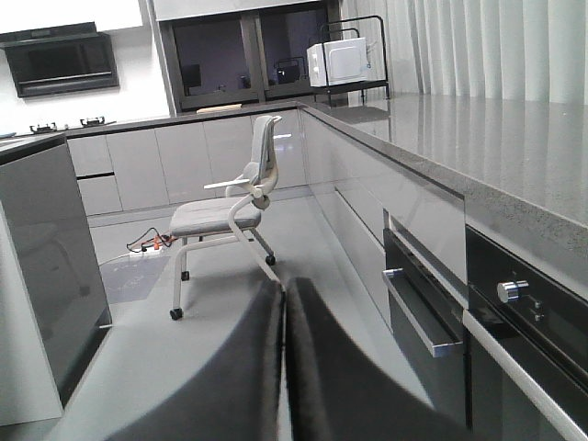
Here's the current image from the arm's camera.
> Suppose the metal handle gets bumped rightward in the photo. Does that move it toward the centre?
no
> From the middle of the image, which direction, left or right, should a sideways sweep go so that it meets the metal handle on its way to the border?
right
